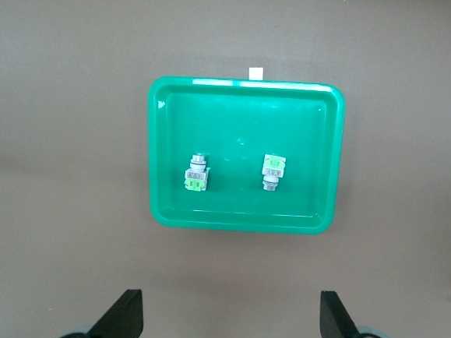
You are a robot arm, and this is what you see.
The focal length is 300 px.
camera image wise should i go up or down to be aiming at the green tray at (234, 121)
up

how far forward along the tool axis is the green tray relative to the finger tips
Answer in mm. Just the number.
391

